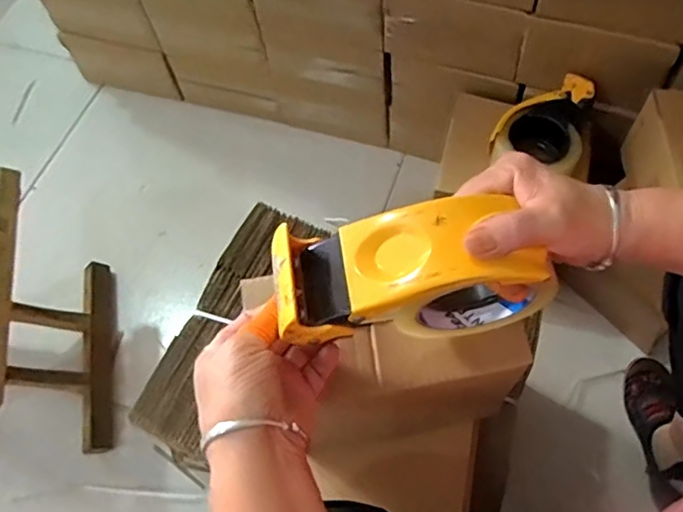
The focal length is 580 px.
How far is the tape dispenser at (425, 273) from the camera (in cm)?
37.6
